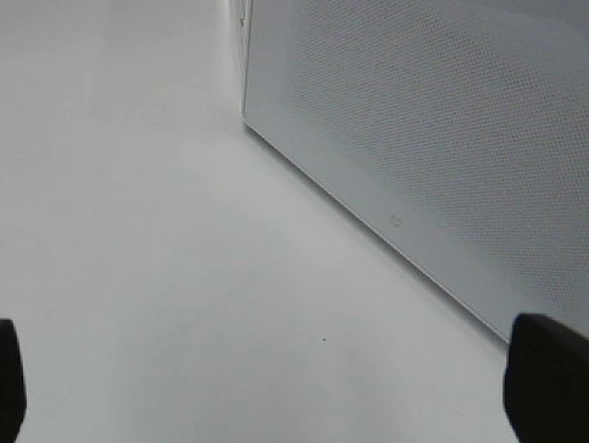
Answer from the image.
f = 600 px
[request] Say how much deeper pixel x=62, y=298 sits than pixel x=564, y=40.
[reply] 0.132 m
[request] Camera-to-pixel x=374, y=94 range?
[reply] 0.397 m
[request] i need the depth for pixel x=92, y=165
[reply] 0.500 m
[request] What's the range from the camera to pixel x=534, y=222?
[reply] 0.350 m
[request] Please tell me the depth of pixel x=170, y=170 as seen from the camera.
[reply] 0.506 m
[request] Are the camera and pixel x=309, y=327 separated by more than 0.7 m? Reply YES or NO.
[reply] NO
